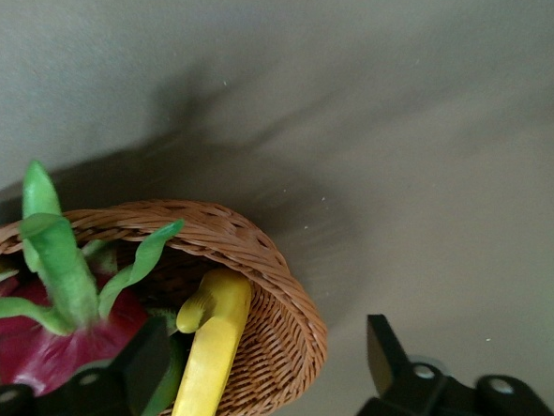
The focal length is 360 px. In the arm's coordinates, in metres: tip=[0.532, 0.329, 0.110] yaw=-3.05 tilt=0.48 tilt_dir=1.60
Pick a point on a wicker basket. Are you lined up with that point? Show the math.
Wicker basket: at (282, 350)
Where the gripper would land: (279, 187)
Gap right in the picture ≈ 0.001 m
Gap up in the picture ≈ -0.134 m
Picture right, in the arm's axes = (cos(yaw), sin(yaw)) = (cos(-3.05), sin(-3.05)) = (-0.996, -0.091)
Picture up, in the arm's axes = (-sin(yaw), cos(yaw)) = (0.091, -0.996)
Move = gap right * picture right + gap up * picture up = 0.001 * (-0.996, -0.091) + (-0.134) * (0.091, -0.996) = (-0.013, 0.133) m
Goal = tip + move = (0.532, 0.329) + (-0.013, 0.133) = (0.519, 0.462) m
Length of the move = sqrt((-0.013)^2 + 0.133^2) = 0.134 m
Lined up (within 0.02 m)? 0.134 >= 0.02, so no
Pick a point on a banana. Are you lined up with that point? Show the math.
Banana: at (216, 313)
Where the gripper would land: (279, 187)
Gap right in the picture ≈ -0.039 m
Gap up in the picture ≈ -0.050 m
Picture right, in the arm's axes = (cos(yaw), sin(yaw)) = (cos(-3.05), sin(-3.05)) = (-0.996, -0.091)
Picture up, in the arm's axes = (-sin(yaw), cos(yaw)) = (0.091, -0.996)
Move = gap right * picture right + gap up * picture up = -0.039 * (-0.996, -0.091) + (-0.050) * (0.091, -0.996) = (0.034, 0.053) m
Goal = tip + move = (0.532, 0.329) + (0.034, 0.053) = (0.566, 0.382) m
Length of the move = sqrt(0.034^2 + 0.053^2) = 0.063 m
Lined up (within 0.02 m)? 0.063 >= 0.02, so no
